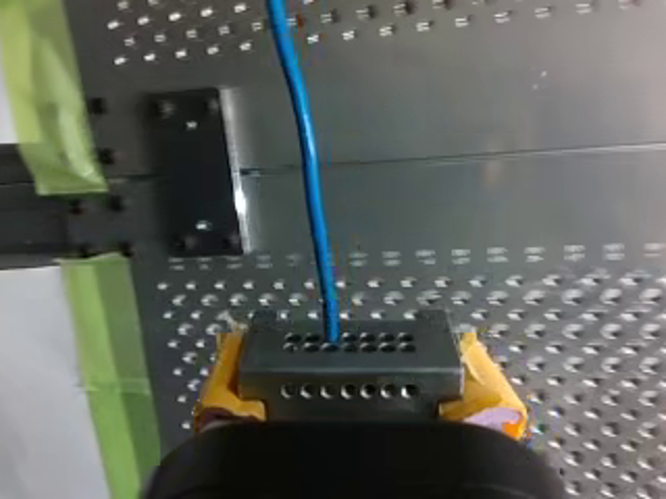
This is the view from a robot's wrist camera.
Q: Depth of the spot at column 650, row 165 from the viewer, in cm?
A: About 32.2 centimetres.
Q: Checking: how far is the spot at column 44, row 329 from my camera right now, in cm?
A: About 44.0 centimetres.
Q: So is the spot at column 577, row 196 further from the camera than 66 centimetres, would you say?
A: No.
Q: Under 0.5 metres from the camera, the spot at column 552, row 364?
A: Yes.
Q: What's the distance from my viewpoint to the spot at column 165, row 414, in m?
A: About 0.433 metres.
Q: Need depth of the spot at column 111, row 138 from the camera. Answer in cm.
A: About 39.1 centimetres.
